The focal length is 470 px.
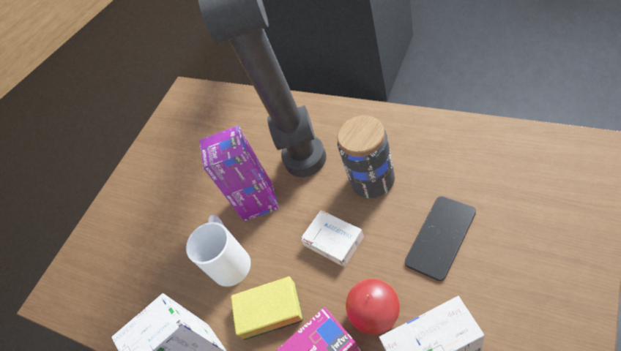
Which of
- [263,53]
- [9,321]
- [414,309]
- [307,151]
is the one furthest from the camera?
[9,321]

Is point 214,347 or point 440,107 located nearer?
point 214,347

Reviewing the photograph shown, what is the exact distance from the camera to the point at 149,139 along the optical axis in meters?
1.122

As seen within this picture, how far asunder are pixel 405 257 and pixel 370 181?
142mm

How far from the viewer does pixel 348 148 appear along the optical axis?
77.1 centimetres

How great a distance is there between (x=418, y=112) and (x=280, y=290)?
0.456 meters

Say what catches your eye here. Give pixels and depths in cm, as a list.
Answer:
- mug (211,246): 85.9 cm
- jar (366,156): 77.2 cm
- box (332,238): 82.0 cm
- sponge (266,308): 77.3 cm

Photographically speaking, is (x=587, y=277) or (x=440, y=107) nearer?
(x=587, y=277)

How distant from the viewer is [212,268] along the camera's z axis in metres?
0.786

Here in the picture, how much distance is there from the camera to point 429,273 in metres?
0.764

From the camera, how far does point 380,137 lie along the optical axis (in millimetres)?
767

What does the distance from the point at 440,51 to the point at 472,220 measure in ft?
4.768

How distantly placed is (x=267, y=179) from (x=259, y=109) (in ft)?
0.780

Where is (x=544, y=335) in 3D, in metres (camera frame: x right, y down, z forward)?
(0.338, 0.231, 0.680)

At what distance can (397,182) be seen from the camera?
0.884 m

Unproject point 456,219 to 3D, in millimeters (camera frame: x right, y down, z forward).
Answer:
(250, 76, 804)

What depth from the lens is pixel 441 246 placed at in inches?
30.89

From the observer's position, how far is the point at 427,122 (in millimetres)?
944
